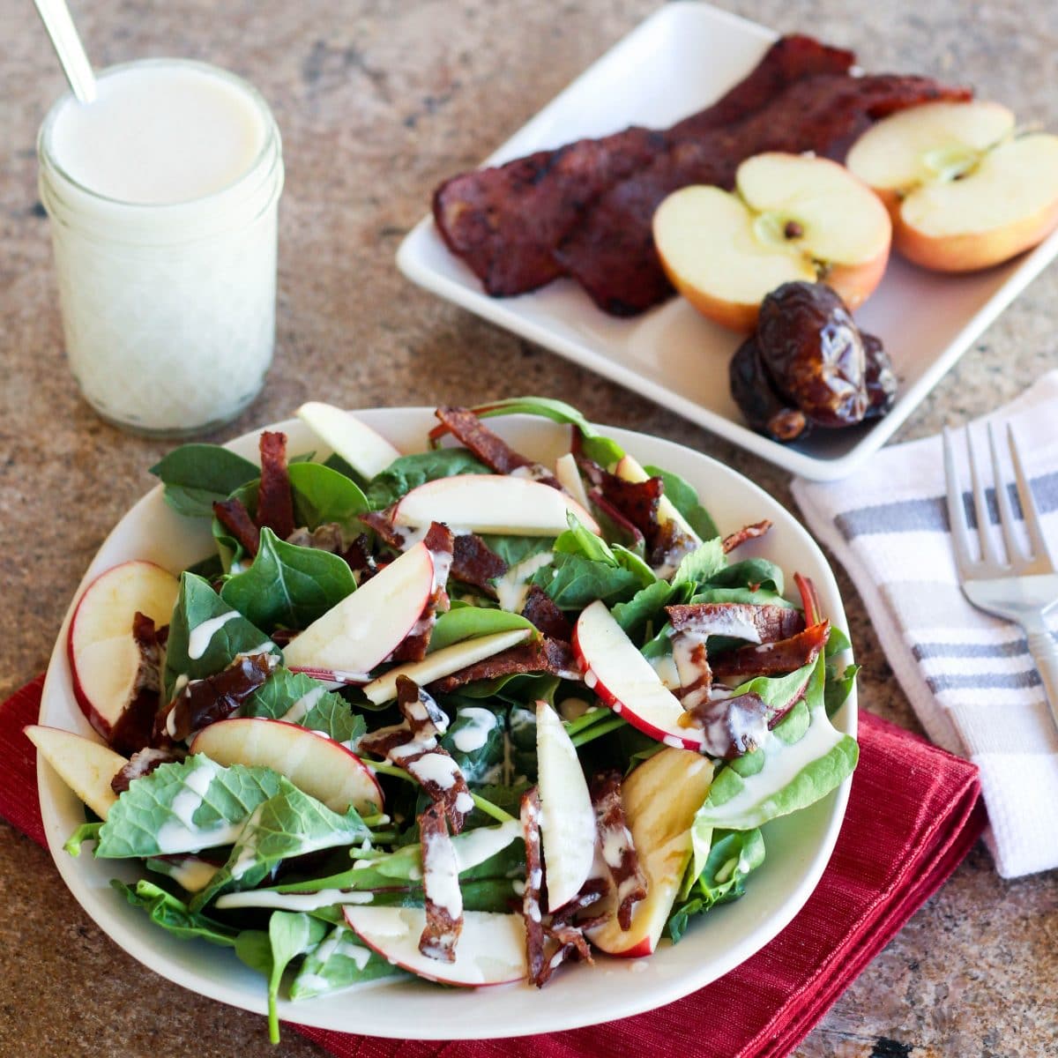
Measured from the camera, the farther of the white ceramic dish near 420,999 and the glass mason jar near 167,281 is the glass mason jar.
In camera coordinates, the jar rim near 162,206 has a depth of 575 mm.
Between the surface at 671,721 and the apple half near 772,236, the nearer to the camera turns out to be the surface at 671,721.
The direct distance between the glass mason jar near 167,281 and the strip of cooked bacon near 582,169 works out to 178 mm.
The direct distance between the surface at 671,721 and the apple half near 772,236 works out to 237 mm.
